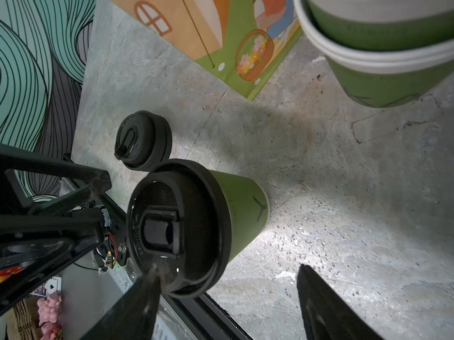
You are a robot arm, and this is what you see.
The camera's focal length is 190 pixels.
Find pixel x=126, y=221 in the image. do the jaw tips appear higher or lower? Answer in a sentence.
The jaw tips are lower in the image.
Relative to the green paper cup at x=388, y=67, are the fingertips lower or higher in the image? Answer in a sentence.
In the image, the fingertips appear lower than the green paper cup at x=388, y=67.
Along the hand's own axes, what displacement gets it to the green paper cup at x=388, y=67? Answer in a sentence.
The gripper should go 6.3 cm to the right, 8.7 cm up and 2.1 cm forward.
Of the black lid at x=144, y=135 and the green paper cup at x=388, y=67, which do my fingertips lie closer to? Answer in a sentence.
Looking at the black lid at x=144, y=135 and the green paper cup at x=388, y=67, the one closer to the robot's fingers is the green paper cup.
